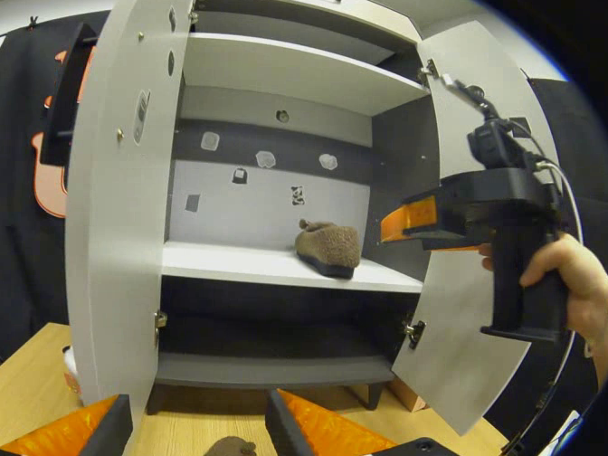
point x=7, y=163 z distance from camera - 0.599 metres
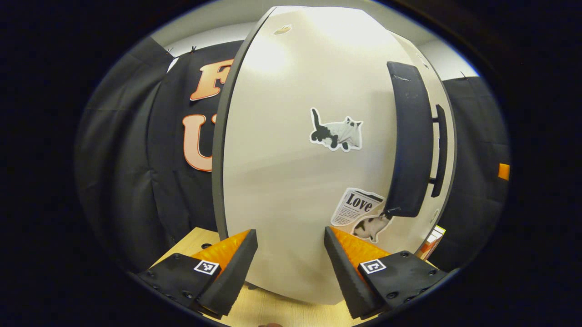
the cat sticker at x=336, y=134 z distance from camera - 0.158 metres
